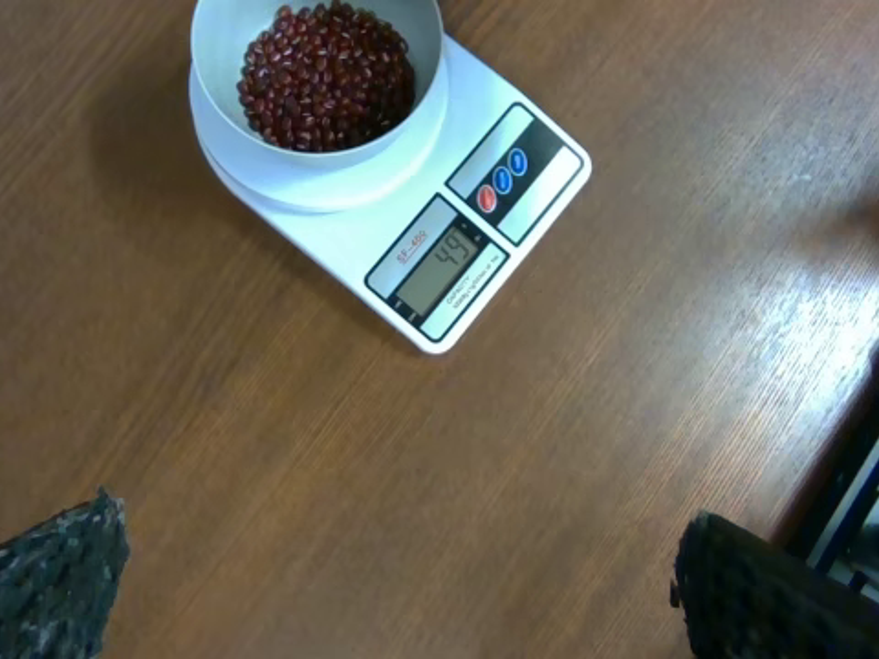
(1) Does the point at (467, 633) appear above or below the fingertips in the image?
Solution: Below.
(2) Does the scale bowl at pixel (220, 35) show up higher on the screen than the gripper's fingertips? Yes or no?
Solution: Yes.
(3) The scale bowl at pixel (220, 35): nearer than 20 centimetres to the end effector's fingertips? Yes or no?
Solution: No.
